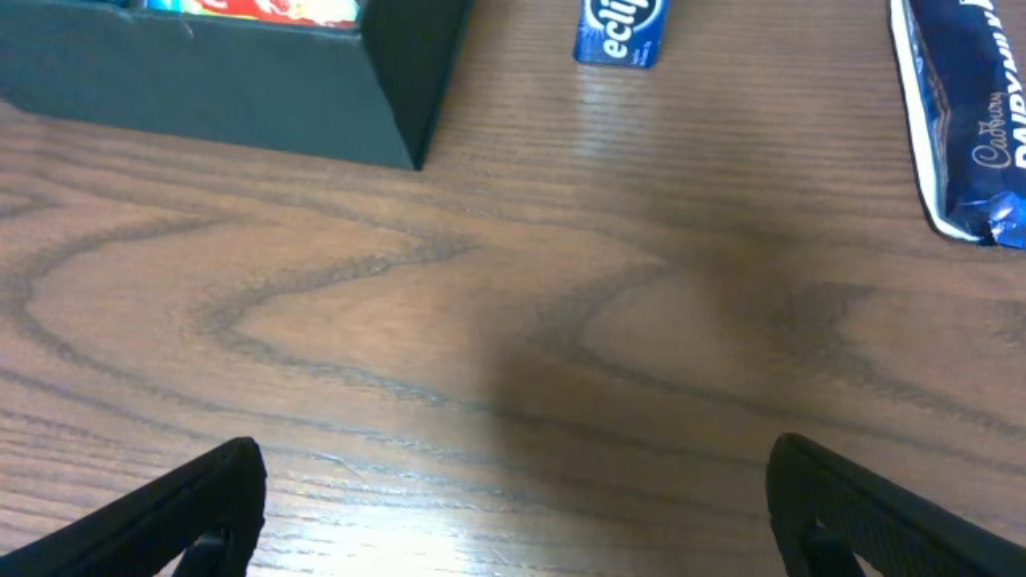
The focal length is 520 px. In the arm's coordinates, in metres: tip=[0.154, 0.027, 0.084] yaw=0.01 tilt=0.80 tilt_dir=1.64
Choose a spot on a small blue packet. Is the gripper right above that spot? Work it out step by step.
Small blue packet: at (603, 39)
Going straight down, the gripper lands at: (524, 482)
Gap right in the image: about 0.037 m
Gap up in the image: about 0.185 m
Image right, in the arm's axes = (cos(yaw), sin(yaw)) = (cos(0.01), sin(0.01)) = (1.000, 0.010)
Image up, in the arm's axes = (-sin(yaw), cos(yaw)) = (-0.010, 1.000)
Move = gap right * image right + gap up * image up = 0.037 * (1.000, 0.010) + 0.185 * (-0.010, 1.000) = (0.035, 0.185) m
New position = tip + move = (0.154, 0.027) + (0.035, 0.185) = (0.189, 0.212) m
Distance to move = sqrt(0.035^2 + 0.185^2) = 0.188 m
Lined up (within 0.02 m)? 0.188 >= 0.02, so no
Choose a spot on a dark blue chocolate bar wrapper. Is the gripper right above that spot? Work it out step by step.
Dark blue chocolate bar wrapper: at (953, 47)
Going straight down, the gripper lands at: (524, 482)
Gap right in the image: about 0.180 m
Gap up in the image: about 0.168 m
Image right, in the arm's axes = (cos(yaw), sin(yaw)) = (cos(0.01), sin(0.01)) = (1.000, 0.010)
Image up, in the arm's axes = (-sin(yaw), cos(yaw)) = (-0.010, 1.000)
Move = gap right * image right + gap up * image up = 0.180 * (1.000, 0.010) + 0.168 * (-0.010, 1.000) = (0.178, 0.170) m
New position = tip + move = (0.154, 0.027) + (0.178, 0.170) = (0.332, 0.197) m
Distance to move = sqrt(0.178^2 + 0.170^2) = 0.246 m
Lined up (within 0.02 m)? 0.246 >= 0.02, so no
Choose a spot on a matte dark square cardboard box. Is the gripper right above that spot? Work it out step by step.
Matte dark square cardboard box: at (297, 88)
Going straight down, the gripper lands at: (524, 482)
Gap right in the image: about -0.081 m
Gap up in the image: about 0.134 m
Image right, in the arm's axes = (cos(yaw), sin(yaw)) = (cos(0.01), sin(0.01)) = (1.000, 0.010)
Image up, in the arm's axes = (-sin(yaw), cos(yaw)) = (-0.010, 1.000)
Move = gap right * image right + gap up * image up = -0.081 * (1.000, 0.010) + 0.134 * (-0.010, 1.000) = (-0.082, 0.133) m
New position = tip + move = (0.154, 0.027) + (-0.082, 0.133) = (0.072, 0.160) m
Distance to move = sqrt((-0.082)^2 + 0.133^2) = 0.156 m
Lined up (within 0.02 m)? 0.156 >= 0.02, so no
